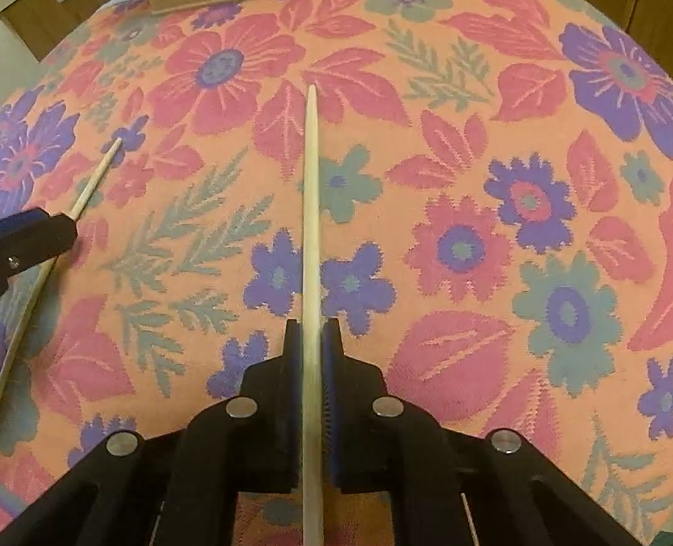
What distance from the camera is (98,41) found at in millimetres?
253

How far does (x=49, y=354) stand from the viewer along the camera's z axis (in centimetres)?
14.5

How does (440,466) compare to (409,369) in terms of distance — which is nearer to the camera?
(440,466)

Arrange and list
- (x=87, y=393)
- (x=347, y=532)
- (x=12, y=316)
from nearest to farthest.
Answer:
1. (x=347, y=532)
2. (x=87, y=393)
3. (x=12, y=316)

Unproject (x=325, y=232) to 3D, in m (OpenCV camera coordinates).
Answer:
(-0.004, -0.016, 0.149)

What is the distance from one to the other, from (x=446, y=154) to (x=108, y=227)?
16.5cm

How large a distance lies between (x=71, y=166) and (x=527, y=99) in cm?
26.6

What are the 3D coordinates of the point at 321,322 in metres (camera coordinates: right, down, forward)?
(-0.005, 0.018, 0.135)

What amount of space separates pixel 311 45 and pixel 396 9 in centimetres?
6.5

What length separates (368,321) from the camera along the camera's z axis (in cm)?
13.4

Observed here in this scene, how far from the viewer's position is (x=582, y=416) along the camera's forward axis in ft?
0.358

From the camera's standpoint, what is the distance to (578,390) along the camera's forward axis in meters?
0.113

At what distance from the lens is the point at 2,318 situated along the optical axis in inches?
6.18

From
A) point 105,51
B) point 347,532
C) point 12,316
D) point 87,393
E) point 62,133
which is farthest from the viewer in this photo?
point 105,51

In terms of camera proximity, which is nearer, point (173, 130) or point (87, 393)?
point (87, 393)

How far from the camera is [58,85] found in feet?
0.772

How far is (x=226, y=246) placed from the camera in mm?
152

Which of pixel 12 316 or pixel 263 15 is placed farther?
pixel 263 15

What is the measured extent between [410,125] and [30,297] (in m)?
0.216

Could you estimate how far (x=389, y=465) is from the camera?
0.072m

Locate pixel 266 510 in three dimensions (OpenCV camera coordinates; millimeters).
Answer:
(-23, 84, 113)

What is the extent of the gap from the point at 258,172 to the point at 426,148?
0.247 feet
